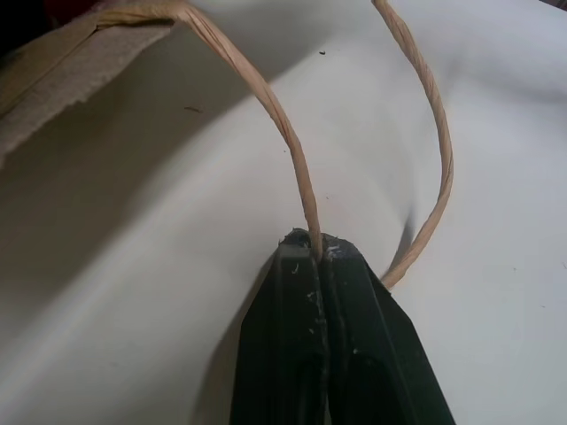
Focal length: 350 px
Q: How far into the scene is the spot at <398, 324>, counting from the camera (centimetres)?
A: 6.6 centimetres
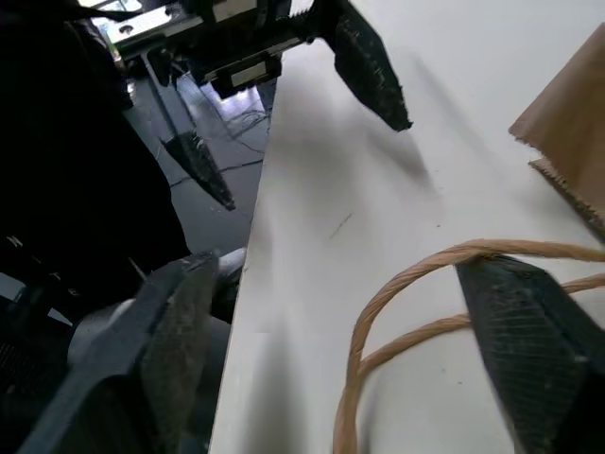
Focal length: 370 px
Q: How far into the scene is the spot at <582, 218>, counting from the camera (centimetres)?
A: 12.7 centimetres
